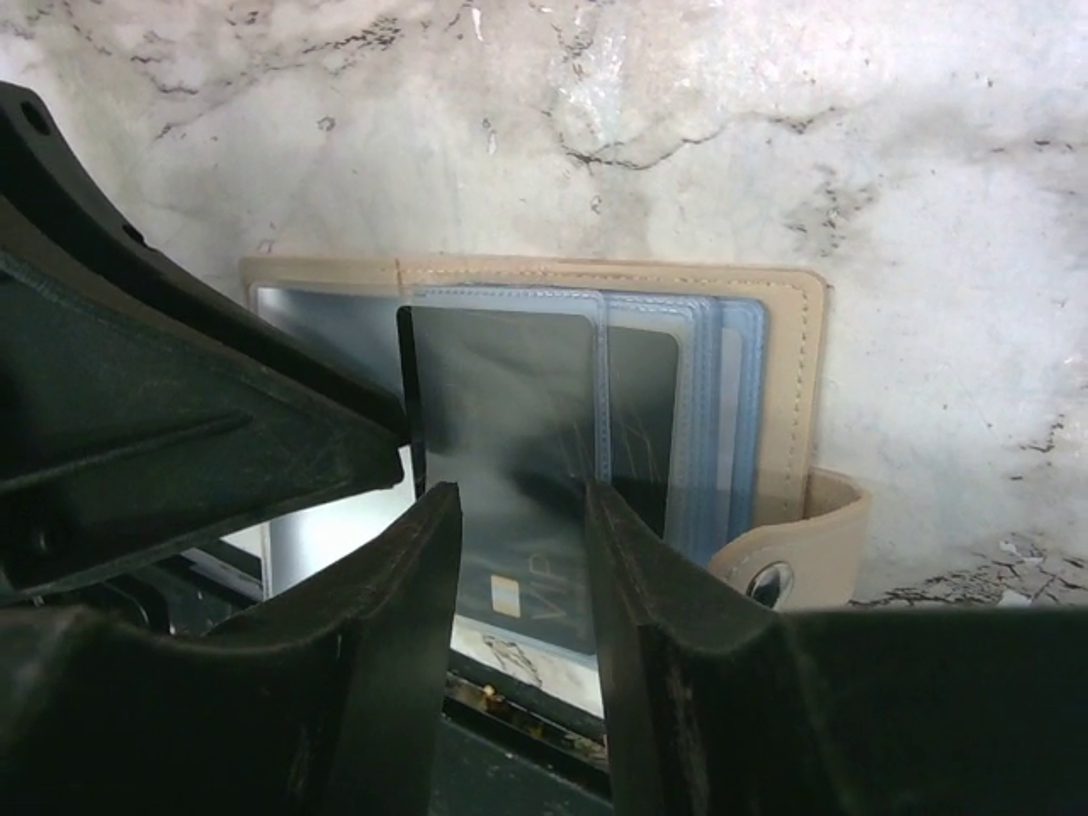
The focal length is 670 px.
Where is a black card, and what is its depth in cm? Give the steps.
Position in the image: (643, 357)
Endpoints: (611, 431), (672, 431)
Size in the image = 672 - 611 = 61 px
True size ≈ 1.3 cm
Distance = focal length × true size / size in the image = 670 × 1.3 / 61 = 14.3 cm
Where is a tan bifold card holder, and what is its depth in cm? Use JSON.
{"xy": [803, 548], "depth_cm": 12.3}
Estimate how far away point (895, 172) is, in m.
0.118
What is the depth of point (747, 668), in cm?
3.4
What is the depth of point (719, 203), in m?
0.133
